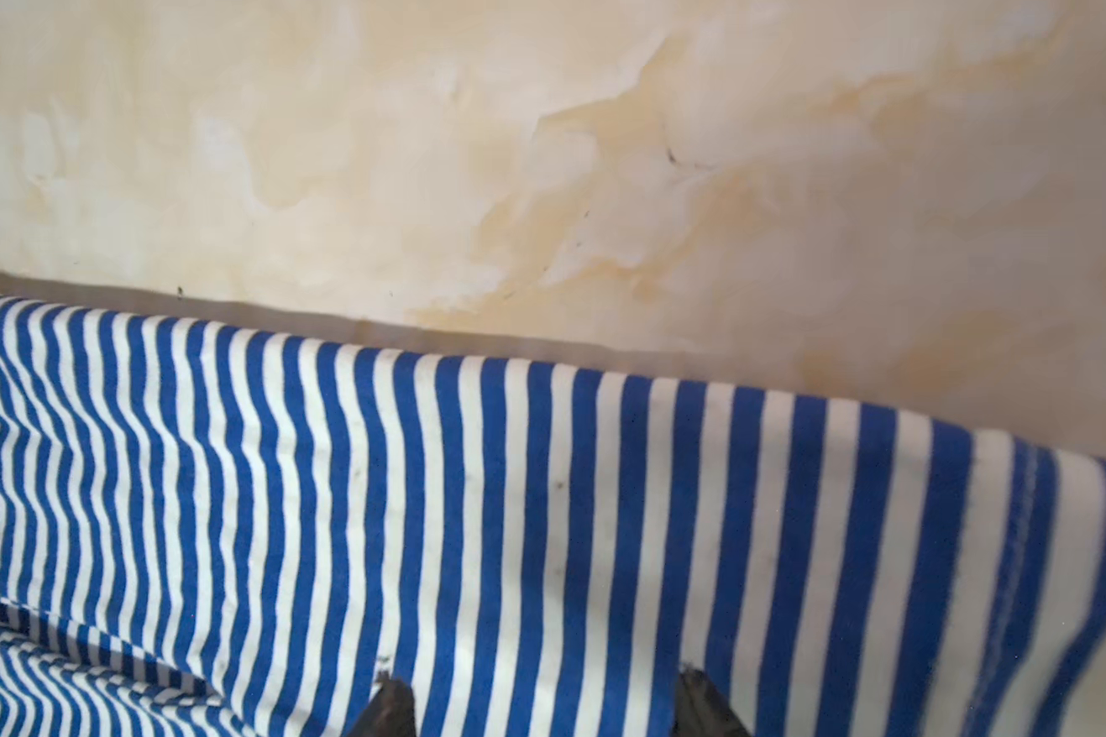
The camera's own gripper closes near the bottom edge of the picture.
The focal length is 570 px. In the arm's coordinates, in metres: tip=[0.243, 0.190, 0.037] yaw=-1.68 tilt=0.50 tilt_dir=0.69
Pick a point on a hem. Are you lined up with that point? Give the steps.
Hem: pixel (1066, 531)
Spot straight below the gripper: (584, 623)
Error right in the picture ~ 0.078 m
Error up in the picture ~ 0.029 m
Picture right, in the arm's axes = (cos(yaw), sin(yaw)) = (cos(-1.68), sin(-1.68)) = (-0.109, -0.994)
Picture up, in the arm's axes = (-sin(yaw), cos(yaw)) = (0.994, -0.109)
Move = error right * picture right + error up * picture up = 0.078 * (-0.109, -0.994) + 0.029 * (0.994, -0.109) = (0.020, -0.081) m
New position = tip + move = (0.243, 0.190) + (0.020, -0.081) = (0.263, 0.109) m
Length of the move = sqrt(0.020**2 + (-0.081)**2) = 0.083 m
Lined up (within 0.02 m)? 0.083 >= 0.02, so no
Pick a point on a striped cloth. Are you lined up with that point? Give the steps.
Striped cloth: pixel (456, 514)
Spot straight below the gripper: (584, 623)
Error right in the picture ~ -0.030 m
Error up in the picture ~ 0.019 m
Picture right, in the arm's axes = (cos(yaw), sin(yaw)) = (cos(-1.68), sin(-1.68)) = (-0.109, -0.994)
Picture up, in the arm's axes = (-sin(yaw), cos(yaw)) = (0.994, -0.109)
Move = error right * picture right + error up * picture up = -0.030 * (-0.109, -0.994) + 0.019 * (0.994, -0.109) = (0.022, 0.028) m
New position = tip + move = (0.243, 0.190) + (0.022, 0.028) = (0.265, 0.218) m
Length of the move = sqrt(0.022**2 + 0.028**2) = 0.036 m
Lined up (within 0.02 m)? 0.036 >= 0.02, so no
